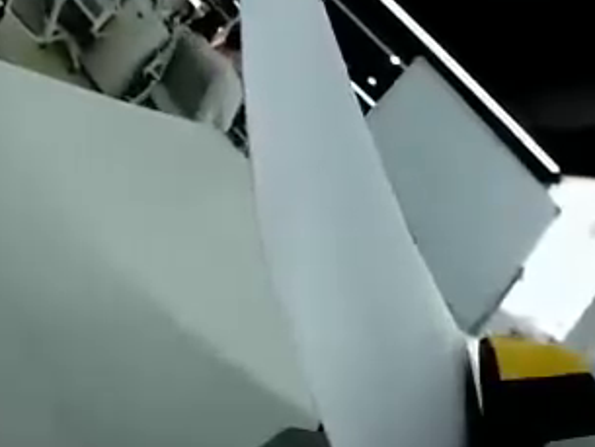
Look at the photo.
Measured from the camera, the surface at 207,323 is 0.242 m away.
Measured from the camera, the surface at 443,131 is 1.306 m away.
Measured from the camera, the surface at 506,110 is 3.969 m away.
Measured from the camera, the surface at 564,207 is 3.784 m away.
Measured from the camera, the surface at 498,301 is 1.532 m away.
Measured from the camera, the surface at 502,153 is 1.350 m away.
